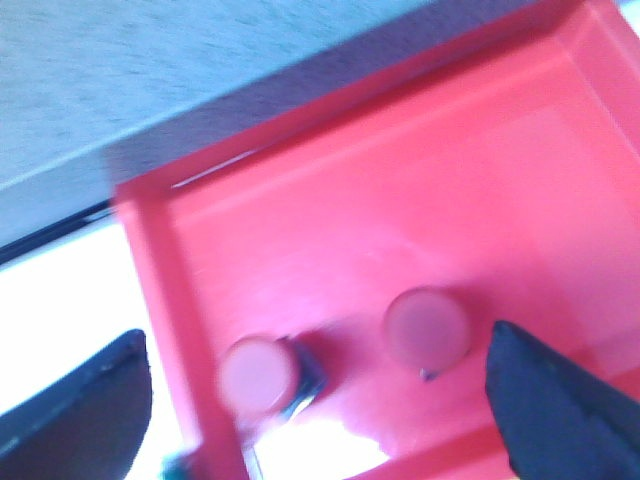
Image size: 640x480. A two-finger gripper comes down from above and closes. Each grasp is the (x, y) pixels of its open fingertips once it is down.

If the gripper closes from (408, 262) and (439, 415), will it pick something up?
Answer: Yes

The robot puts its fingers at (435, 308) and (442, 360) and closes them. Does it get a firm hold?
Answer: No

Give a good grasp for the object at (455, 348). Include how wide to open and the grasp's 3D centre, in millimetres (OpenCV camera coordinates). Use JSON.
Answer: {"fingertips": [[366, 330], [488, 339]], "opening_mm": 60, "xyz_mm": [55, 54, 249]}

